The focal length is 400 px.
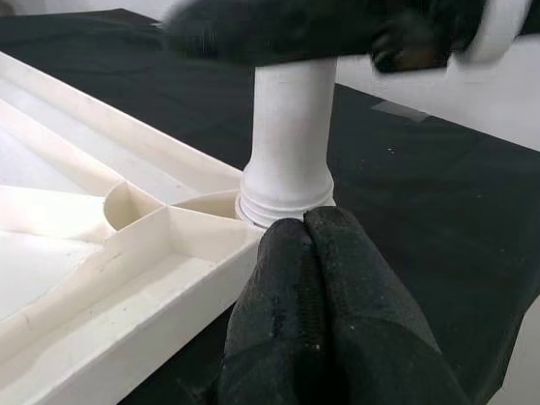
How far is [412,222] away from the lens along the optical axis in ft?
0.887

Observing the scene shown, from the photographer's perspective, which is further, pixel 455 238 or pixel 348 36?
pixel 455 238

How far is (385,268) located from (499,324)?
18.5 cm

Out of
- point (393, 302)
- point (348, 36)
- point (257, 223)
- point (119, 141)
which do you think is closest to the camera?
point (393, 302)

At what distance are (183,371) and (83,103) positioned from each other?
245 millimetres

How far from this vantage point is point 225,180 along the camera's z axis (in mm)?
240

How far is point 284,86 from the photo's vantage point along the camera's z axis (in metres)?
0.166

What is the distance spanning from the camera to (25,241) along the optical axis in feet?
0.712

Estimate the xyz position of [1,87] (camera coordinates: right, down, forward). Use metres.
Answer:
(-0.262, -0.112, 0.383)

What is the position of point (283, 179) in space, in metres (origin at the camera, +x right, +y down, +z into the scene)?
(0.007, -0.012, 0.193)

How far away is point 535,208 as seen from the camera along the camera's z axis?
11.88 inches

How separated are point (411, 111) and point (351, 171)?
0.522ft

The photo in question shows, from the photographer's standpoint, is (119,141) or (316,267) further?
(119,141)

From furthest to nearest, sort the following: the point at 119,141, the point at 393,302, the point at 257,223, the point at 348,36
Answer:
the point at 119,141 > the point at 257,223 > the point at 348,36 > the point at 393,302

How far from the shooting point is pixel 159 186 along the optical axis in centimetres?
26.0

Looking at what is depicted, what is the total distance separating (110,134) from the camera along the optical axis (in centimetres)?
30.8

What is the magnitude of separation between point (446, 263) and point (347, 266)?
0.200 metres

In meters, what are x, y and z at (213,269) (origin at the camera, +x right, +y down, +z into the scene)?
(-0.025, 0.029, 0.175)

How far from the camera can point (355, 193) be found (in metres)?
0.296

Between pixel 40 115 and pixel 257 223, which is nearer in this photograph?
pixel 257 223

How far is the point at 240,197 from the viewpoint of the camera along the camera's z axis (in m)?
0.210

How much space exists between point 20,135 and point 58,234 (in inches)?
5.19
